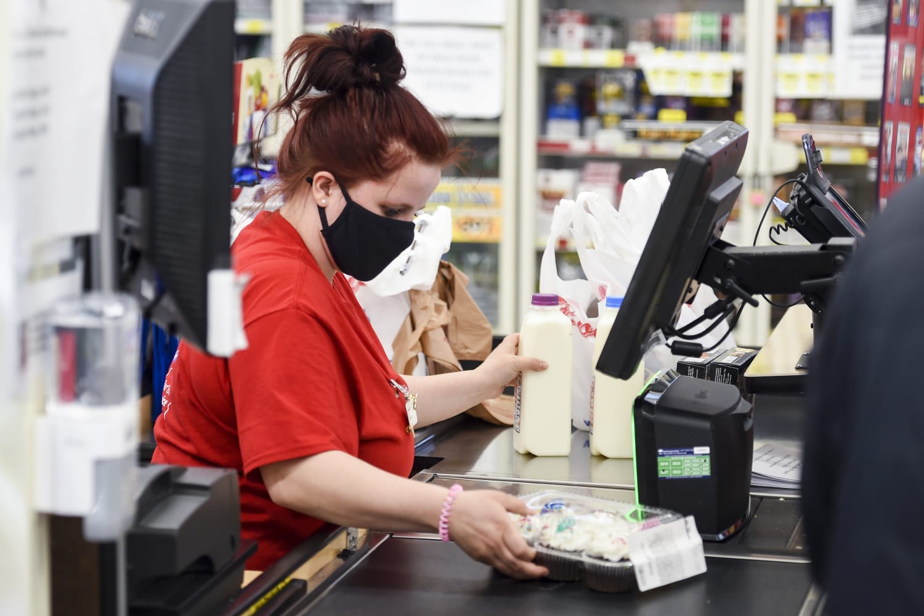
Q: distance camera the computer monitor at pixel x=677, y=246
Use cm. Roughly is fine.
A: 200 centimeters.
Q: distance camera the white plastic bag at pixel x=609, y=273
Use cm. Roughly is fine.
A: 286 centimeters.
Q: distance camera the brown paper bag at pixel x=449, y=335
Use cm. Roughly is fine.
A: 314 centimeters.
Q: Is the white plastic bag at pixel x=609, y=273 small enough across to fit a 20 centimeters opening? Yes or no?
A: No.
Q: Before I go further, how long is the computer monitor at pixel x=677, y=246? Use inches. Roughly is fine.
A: 14 inches.
